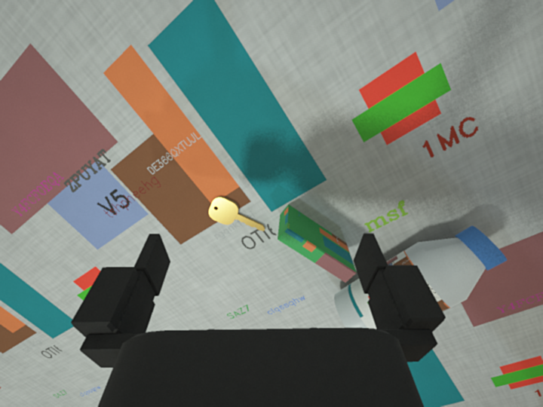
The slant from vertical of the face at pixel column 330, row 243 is 0 deg.
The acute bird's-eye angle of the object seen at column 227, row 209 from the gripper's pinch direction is 25 deg.
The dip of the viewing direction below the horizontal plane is 65 deg.
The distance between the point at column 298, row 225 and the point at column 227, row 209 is 6 centimeters.
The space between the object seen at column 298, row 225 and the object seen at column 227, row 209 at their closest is 2 centimeters.
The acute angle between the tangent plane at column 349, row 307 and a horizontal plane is 66 deg.
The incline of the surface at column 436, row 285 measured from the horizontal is 29 deg.
